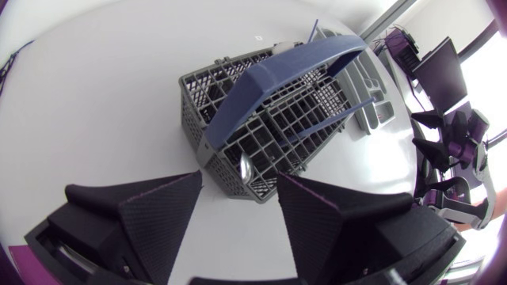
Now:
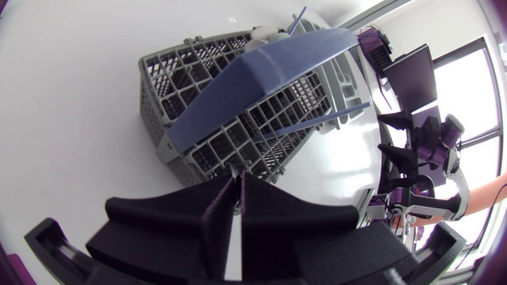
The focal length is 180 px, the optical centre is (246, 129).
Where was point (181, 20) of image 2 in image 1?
[212, 42]
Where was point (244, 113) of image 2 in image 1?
[269, 119]
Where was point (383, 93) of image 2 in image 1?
[416, 95]
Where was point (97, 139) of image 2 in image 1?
[142, 147]
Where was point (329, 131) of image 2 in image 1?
[361, 137]
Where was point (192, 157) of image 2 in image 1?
[224, 153]
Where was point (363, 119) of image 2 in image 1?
[395, 123]
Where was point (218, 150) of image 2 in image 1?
[246, 148]
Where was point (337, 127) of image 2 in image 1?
[368, 133]
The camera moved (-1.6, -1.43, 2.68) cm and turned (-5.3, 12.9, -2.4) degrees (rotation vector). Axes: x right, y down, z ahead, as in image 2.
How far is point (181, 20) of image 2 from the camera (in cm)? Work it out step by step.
Same point in image 1: (212, 42)
Lens distortion: too large to triangulate
Estimated depth ≈ 28.9 cm
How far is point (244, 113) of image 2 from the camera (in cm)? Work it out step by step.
Same point in image 1: (269, 119)
Lens distortion: small
Without the rotation = (269, 119) rotated by (5.3, -12.9, 2.4) degrees = (229, 102)
Disparity in x = 229 − 244 = -15 px
Pixels from centre = 229 − 246 = -17 px
Depth = (focal length × move right − pixels from centre × move ahead) ÷ disparity = (180 × (-1.6) − (-17) × 2.68) ÷ (-15) = (-288 − (-45.56)) ÷ (-15) = -242.44 ÷ (-15) = 16.2 cm
